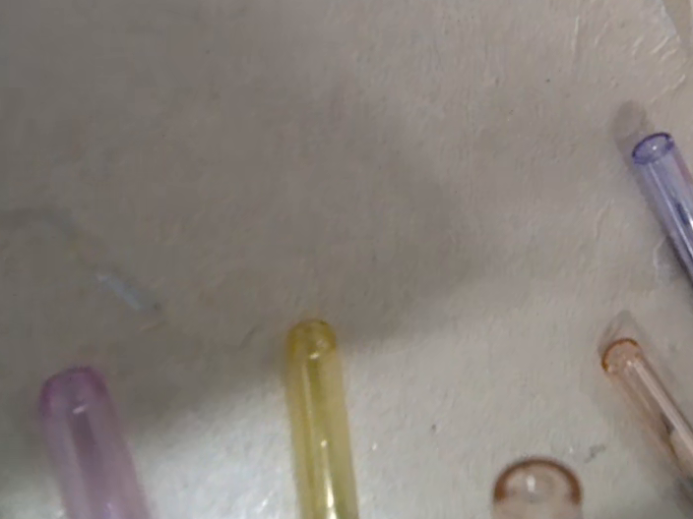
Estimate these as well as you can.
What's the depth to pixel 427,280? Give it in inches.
Pixel 427,280 sits 5.0 in from the camera.
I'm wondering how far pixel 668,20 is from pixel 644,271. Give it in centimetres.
The distance separating pixel 644,271 and pixel 668,20 is roughly 5.3 cm.
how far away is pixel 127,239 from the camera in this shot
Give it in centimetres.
From the lens, pixel 127,239 is about 11.6 cm away.
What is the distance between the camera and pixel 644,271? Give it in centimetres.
The estimated depth of pixel 644,271 from the camera is 13.9 cm.
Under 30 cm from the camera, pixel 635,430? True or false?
true
